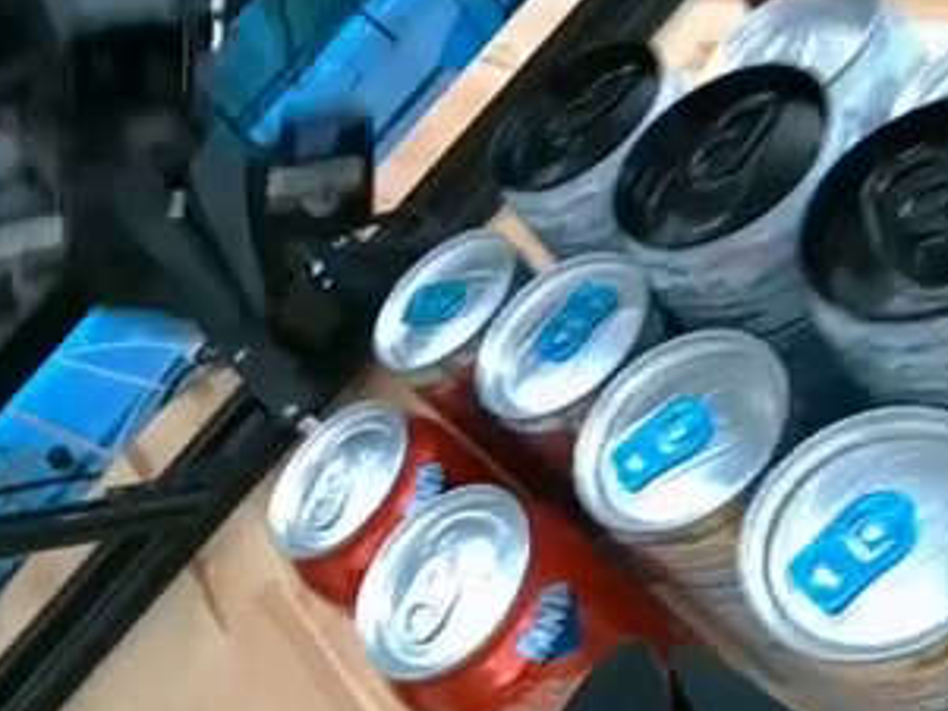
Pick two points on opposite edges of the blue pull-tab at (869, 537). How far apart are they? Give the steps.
Real size ≈ 2.5 cm
Opposite edges: (810, 597), (908, 499)
Size in pixels = √((908 − 810)² + (597 − 499)²) = 139 px
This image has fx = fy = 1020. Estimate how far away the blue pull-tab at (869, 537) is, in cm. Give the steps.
Depth = focal length × real size / size in pixels = 1020 × 2.5 / 139 = 18.3 cm
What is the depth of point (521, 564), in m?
0.243
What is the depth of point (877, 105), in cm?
27.4
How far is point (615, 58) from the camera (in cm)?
27.5
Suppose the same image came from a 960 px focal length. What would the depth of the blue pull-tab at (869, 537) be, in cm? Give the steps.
Depth = focal length × real size / size in pixels = 960 × 2.5 / 139 = 17.3 cm
